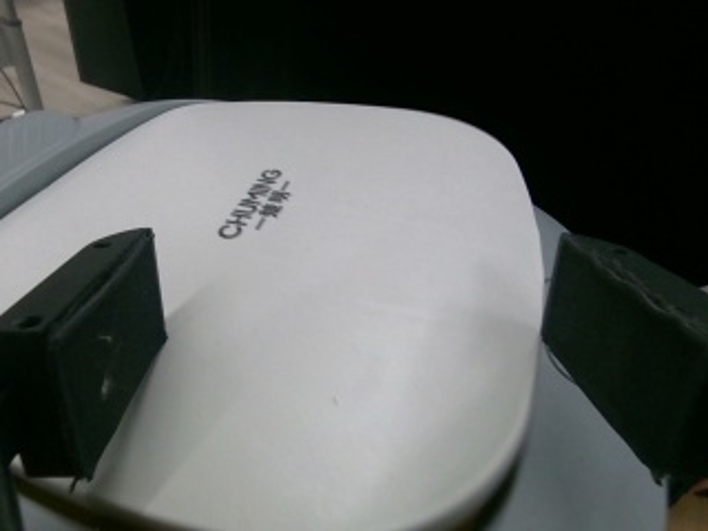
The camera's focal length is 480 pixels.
how far away is pixel 151,25 from the camera in this shot
1. 5.0 ft
2. 2.3 ft
3. 0.5 ft
4. 1.1 ft
1. 5.0 ft
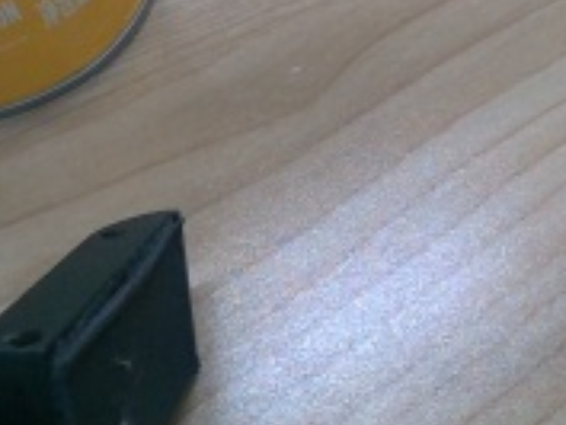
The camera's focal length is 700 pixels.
how far away is pixel 215,23 from the camera in this shot
1. 0.2 ft
2. 0.5 ft
2. 0.5 ft
